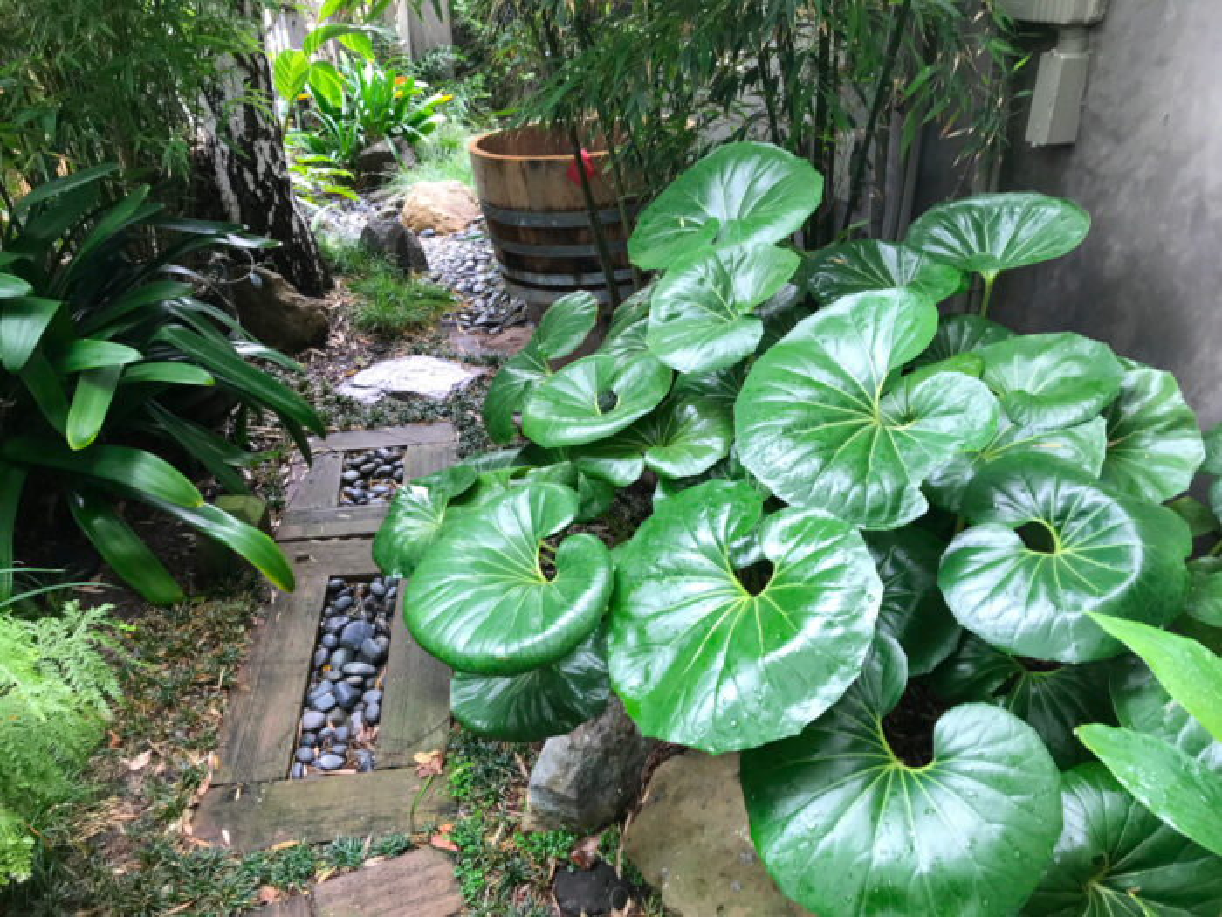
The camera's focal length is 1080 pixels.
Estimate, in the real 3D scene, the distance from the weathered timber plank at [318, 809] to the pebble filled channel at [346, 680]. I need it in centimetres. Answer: 32.9 cm
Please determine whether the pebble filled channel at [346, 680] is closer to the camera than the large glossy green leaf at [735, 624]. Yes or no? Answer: no
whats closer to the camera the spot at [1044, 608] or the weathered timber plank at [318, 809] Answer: the spot at [1044, 608]
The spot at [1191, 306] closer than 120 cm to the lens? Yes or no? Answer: no
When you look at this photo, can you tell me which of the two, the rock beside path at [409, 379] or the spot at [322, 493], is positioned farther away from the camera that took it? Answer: the rock beside path at [409, 379]
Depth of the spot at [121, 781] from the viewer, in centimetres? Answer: 199.5 cm
